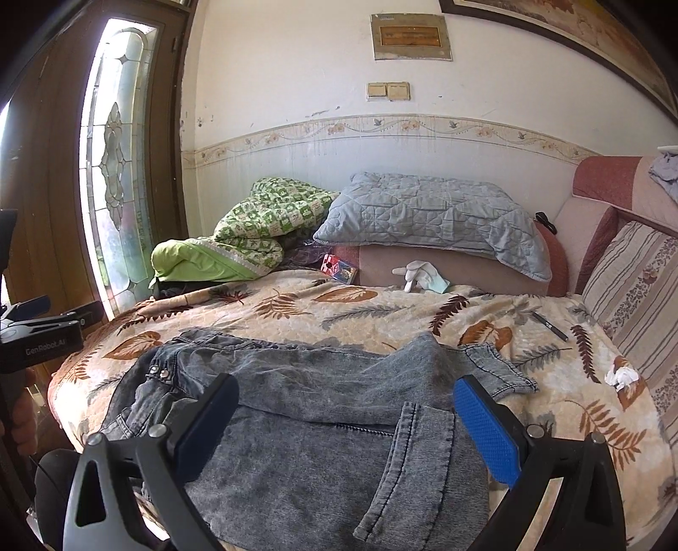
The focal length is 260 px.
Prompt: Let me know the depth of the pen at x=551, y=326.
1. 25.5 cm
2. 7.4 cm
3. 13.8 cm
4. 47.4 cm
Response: 4

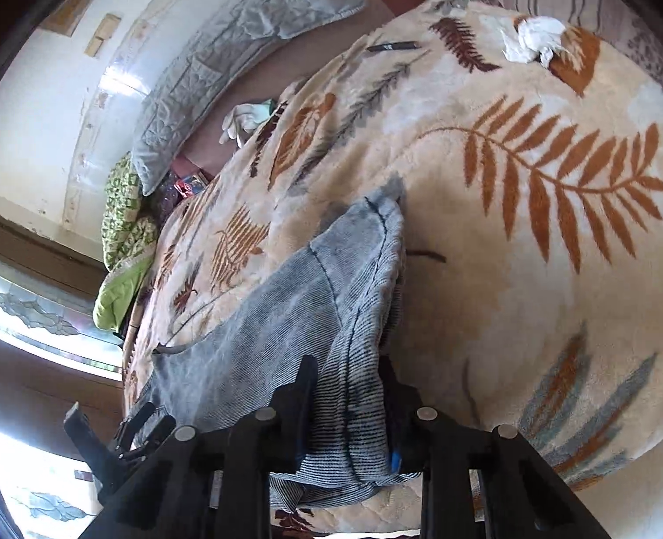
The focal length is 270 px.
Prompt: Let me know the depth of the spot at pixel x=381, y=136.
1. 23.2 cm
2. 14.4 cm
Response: 1

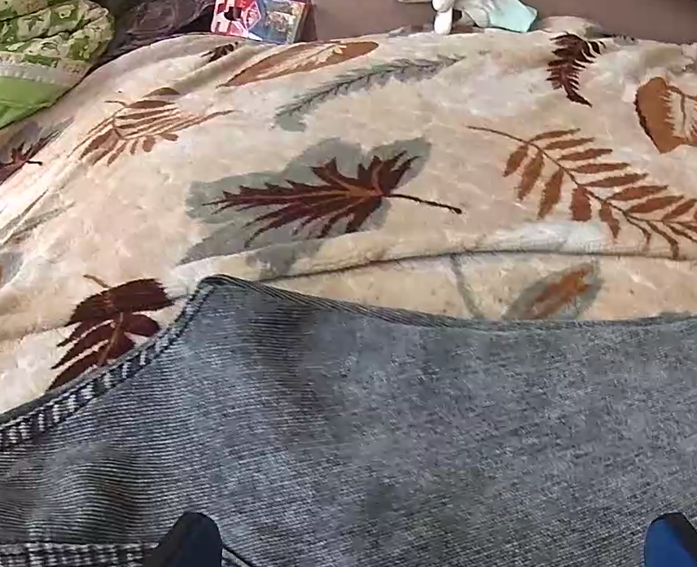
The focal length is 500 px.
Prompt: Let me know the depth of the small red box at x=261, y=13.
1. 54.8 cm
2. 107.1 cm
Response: 1

